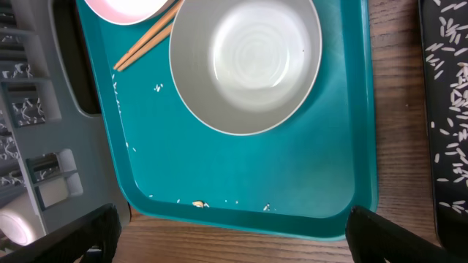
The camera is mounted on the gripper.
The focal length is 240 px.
The end effector reaches the bowl at column 246, row 44 with its fingertips after moving 0 inches right, 2 inches up and 6 inches forward.
The gap between the jaw tips and the teal tray at column 300, row 168 is about 5 inches.
